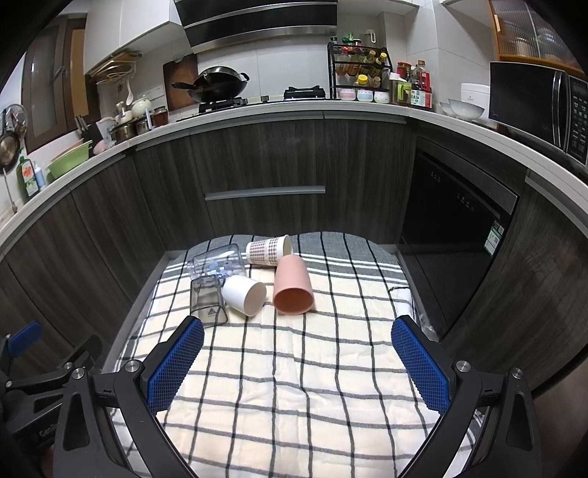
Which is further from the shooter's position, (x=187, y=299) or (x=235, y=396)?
(x=187, y=299)

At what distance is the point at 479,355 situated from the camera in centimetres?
44.1

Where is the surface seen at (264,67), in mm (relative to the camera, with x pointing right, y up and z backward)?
(-212, 1188, -1079)

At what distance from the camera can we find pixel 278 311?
0.430m

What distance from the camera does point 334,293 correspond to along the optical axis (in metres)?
0.456

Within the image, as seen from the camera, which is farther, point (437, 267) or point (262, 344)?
point (437, 267)

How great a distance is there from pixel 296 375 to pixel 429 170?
848mm

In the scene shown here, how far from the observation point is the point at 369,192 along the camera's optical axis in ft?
3.330

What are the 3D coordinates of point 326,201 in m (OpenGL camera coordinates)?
(0.137, 0.244, -1.060)

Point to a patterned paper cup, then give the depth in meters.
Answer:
(268, 249), 0.488 meters

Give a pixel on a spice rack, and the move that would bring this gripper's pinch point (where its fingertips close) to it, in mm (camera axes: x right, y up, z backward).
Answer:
[358,73], offset (362, 1097, -866)

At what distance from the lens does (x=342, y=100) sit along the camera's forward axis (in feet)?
2.548

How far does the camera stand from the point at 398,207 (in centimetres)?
105.3

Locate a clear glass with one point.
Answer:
(217,261)

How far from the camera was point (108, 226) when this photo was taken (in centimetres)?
78.1

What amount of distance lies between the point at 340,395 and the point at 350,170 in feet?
2.960

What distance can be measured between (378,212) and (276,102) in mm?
717

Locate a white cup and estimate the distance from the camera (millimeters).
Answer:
(243, 294), 389 millimeters

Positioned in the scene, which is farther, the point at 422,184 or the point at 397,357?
the point at 422,184

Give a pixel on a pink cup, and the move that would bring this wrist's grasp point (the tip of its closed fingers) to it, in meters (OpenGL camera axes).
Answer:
(293,284), offset (-0.009, -0.019, -0.259)

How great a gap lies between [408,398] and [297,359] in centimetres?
19.5

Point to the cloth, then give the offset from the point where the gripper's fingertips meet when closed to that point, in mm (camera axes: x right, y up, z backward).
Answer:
[294, 386], offset (-6, -171, -179)

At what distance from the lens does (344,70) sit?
1.008 m
